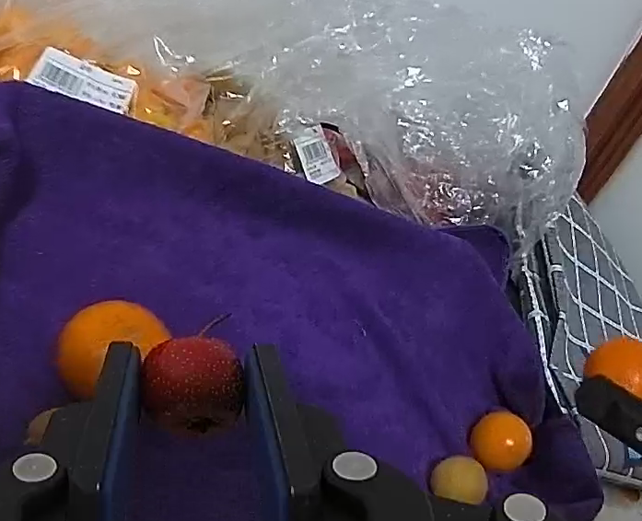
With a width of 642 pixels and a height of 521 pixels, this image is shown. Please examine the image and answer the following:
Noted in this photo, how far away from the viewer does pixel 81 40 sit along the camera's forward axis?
28.6cm

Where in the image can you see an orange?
(99, 343)

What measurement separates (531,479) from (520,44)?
263mm

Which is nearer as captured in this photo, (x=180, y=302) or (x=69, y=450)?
(x=69, y=450)

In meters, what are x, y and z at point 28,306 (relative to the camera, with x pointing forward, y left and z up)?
(0.190, 0.108, -0.019)

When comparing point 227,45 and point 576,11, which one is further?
point 576,11

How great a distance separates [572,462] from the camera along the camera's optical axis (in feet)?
0.966

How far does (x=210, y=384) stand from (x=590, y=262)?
49.1 centimetres

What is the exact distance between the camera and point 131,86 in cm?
28.9

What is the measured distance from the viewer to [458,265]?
15.24 inches

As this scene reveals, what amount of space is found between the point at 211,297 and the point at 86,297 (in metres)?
0.062

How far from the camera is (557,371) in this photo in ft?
1.266

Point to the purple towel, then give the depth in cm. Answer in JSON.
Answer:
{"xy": [247, 239], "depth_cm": 30.5}

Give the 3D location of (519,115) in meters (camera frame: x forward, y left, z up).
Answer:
(0.393, -0.151, 0.102)

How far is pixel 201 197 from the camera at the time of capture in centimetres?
29.1

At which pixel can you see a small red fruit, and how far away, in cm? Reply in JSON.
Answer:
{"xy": [193, 382], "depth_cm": 11.1}

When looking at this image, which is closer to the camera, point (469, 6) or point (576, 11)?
point (469, 6)

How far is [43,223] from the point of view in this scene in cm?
22.4

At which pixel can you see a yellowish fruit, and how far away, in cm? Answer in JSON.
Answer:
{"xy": [461, 479], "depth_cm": 23.9}

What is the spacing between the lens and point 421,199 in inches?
16.66

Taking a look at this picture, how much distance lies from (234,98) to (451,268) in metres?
0.185
